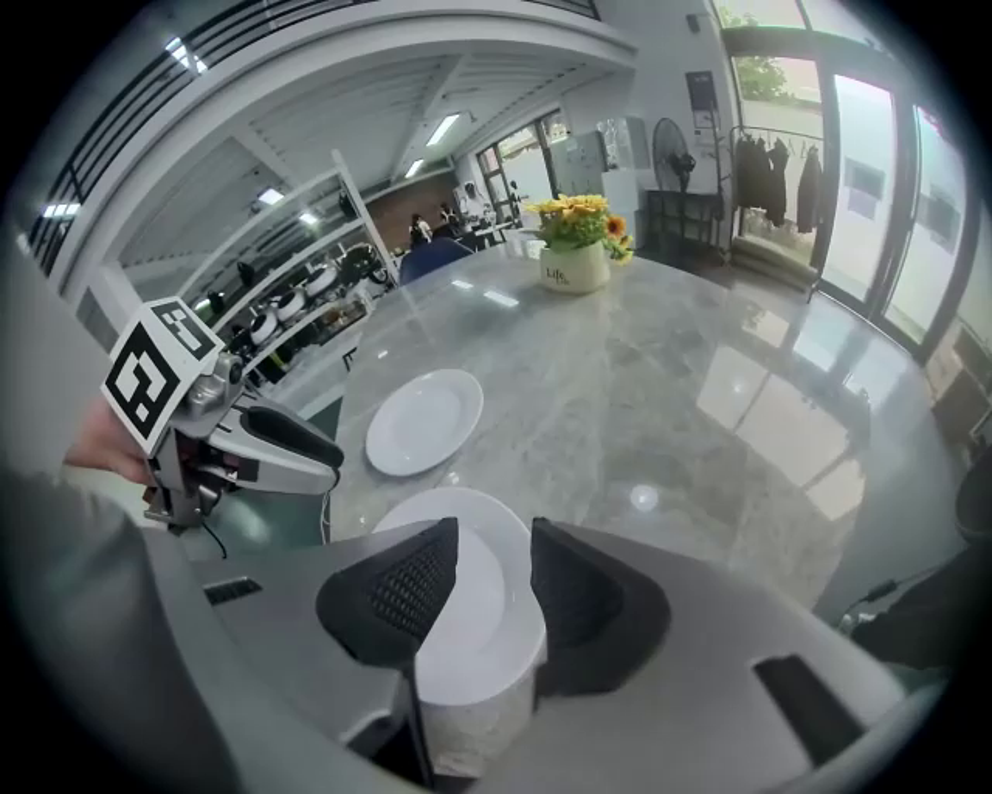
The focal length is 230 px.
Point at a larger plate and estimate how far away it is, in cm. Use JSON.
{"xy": [425, 417], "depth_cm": 27.0}
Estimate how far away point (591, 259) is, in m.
0.330
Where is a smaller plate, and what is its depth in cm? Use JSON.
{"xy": [464, 607], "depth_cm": 12.5}
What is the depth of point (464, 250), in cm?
103.0
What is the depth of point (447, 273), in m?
0.758
